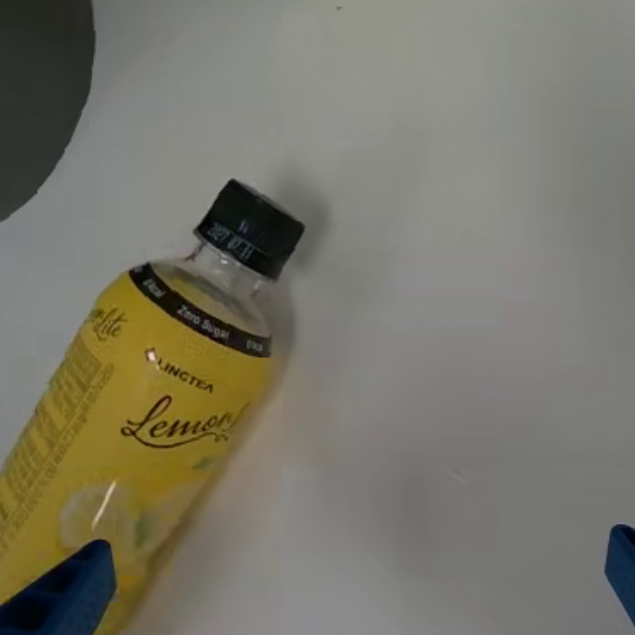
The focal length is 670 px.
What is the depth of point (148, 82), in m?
0.31
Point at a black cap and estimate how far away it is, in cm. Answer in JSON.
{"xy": [249, 227], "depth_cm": 21.3}
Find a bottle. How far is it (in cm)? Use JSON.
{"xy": [159, 382], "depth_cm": 20.4}
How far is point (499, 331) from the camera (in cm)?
21.3
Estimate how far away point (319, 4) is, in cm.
26.6
